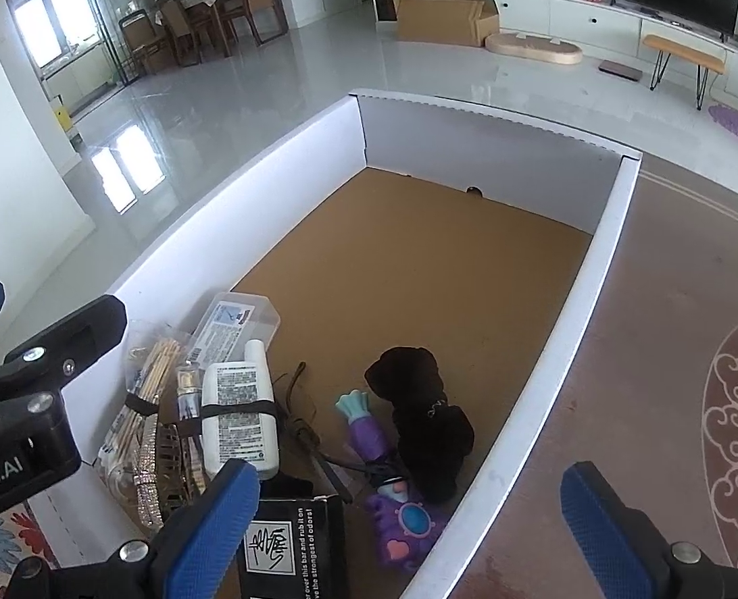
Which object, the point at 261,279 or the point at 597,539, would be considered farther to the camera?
the point at 261,279

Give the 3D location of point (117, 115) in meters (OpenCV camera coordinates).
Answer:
(-2.380, -1.798, 3.145)

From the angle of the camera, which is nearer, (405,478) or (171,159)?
(405,478)

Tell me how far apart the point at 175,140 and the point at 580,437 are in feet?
8.861

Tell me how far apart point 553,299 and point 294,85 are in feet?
8.491

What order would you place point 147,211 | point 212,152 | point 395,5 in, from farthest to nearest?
point 395,5 > point 212,152 > point 147,211

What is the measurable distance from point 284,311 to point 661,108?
231.9 centimetres

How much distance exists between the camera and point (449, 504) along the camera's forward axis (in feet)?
0.739

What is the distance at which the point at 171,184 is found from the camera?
1.917 m

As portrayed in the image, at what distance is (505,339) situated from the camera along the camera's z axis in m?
0.293

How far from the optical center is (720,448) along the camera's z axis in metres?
0.207

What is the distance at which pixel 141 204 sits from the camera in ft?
6.156

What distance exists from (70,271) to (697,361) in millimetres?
2254

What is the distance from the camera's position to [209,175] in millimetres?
1865

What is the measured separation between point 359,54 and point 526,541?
3.033m

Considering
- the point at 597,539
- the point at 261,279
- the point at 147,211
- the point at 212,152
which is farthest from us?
the point at 212,152

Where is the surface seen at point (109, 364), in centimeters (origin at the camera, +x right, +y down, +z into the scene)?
(-21.0, 4.5, 28.6)

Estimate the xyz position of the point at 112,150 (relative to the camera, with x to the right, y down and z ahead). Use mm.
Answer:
(-1931, -1168, 2567)

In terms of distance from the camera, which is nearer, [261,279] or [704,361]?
[704,361]

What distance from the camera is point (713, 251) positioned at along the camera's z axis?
325 millimetres

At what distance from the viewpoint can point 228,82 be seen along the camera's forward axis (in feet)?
9.200

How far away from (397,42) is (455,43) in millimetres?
467

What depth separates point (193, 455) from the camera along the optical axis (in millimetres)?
249
